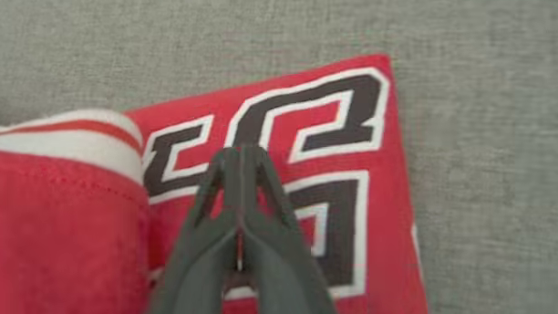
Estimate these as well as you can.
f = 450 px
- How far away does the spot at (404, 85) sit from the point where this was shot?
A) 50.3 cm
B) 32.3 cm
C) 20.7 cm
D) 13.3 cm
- D) 13.3 cm
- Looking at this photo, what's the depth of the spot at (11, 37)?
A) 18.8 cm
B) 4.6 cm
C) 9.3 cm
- A) 18.8 cm
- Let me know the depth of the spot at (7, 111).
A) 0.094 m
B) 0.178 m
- B) 0.178 m
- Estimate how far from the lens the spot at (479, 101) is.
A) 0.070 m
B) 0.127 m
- B) 0.127 m
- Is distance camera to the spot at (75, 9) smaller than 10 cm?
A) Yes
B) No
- B) No
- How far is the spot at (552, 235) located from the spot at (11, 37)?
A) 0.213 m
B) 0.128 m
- A) 0.213 m
